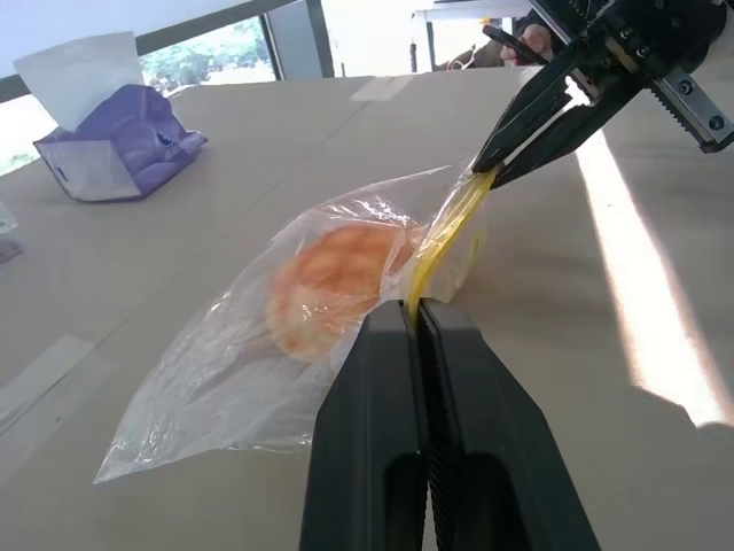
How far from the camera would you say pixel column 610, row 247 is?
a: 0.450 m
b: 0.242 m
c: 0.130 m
b

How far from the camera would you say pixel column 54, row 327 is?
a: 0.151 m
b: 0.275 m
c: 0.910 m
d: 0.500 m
b

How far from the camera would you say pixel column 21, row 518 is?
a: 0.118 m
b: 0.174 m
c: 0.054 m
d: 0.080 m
b

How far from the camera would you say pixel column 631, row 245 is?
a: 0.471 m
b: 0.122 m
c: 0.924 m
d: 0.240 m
d

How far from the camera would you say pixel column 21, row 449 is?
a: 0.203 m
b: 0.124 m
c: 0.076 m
a

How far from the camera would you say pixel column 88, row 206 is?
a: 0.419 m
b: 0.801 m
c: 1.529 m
a

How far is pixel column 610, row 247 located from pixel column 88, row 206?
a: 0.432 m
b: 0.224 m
a

